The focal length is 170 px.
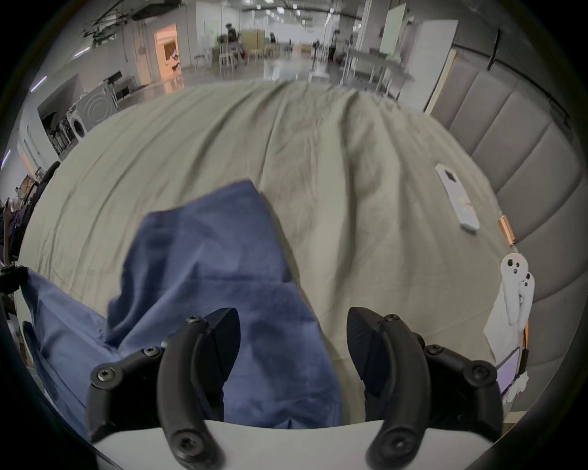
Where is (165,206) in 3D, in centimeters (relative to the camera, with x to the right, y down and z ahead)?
(-15.1, -3.4, 16.7)

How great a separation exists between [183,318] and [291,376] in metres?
0.10

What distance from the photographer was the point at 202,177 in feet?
0.63

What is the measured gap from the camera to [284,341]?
0.12 m

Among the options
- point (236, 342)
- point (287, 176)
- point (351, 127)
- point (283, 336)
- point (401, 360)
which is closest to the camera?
point (401, 360)

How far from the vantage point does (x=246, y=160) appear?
209mm

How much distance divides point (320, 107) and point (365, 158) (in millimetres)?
201

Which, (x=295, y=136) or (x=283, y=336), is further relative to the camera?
(x=295, y=136)

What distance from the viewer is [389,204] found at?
18.8 centimetres

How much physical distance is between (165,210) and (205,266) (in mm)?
95

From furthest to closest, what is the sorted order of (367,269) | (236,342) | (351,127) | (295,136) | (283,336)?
(351,127)
(295,136)
(367,269)
(283,336)
(236,342)

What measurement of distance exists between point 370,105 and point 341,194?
41.6cm

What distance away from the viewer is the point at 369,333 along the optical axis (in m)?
0.08

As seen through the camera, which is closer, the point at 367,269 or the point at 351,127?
the point at 367,269

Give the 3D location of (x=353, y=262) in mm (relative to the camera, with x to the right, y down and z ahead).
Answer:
(54, 25, 151)

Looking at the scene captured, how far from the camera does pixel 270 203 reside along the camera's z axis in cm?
17.7

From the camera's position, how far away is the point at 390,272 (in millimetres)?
149

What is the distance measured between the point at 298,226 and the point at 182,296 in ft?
0.42

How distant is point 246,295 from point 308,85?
0.61m

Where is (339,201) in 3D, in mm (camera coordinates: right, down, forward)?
(49, -37, 182)

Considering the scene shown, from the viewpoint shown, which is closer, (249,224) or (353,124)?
(249,224)

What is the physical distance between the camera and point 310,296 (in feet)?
0.44

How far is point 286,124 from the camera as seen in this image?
264 millimetres
